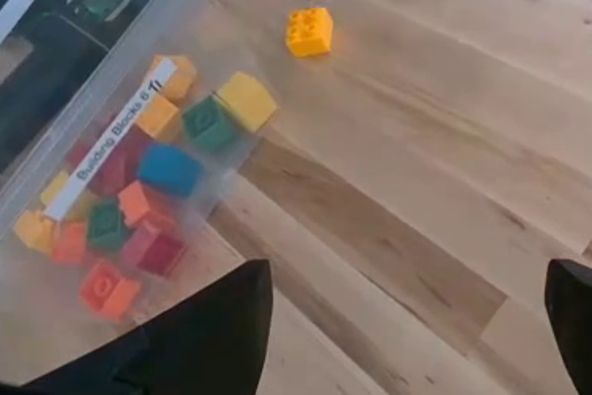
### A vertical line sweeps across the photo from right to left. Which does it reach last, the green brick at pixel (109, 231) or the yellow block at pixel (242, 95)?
the green brick

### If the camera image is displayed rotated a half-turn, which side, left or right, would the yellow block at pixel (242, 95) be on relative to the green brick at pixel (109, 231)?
left

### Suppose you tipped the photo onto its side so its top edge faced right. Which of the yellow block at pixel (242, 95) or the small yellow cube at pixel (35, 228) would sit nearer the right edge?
the yellow block

